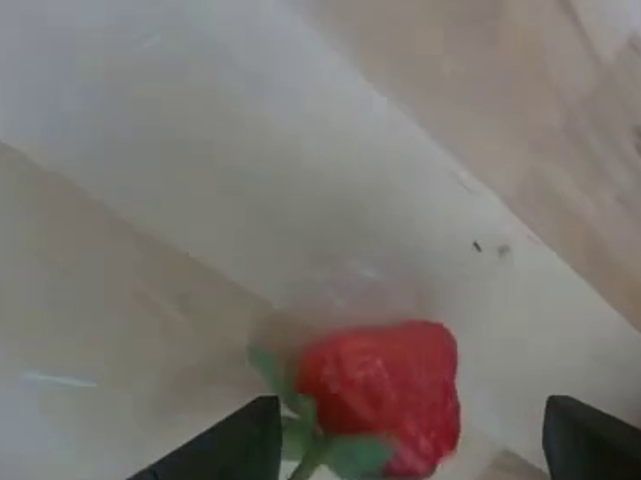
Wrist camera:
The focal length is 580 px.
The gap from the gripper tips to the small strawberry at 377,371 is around 12 millimeters.
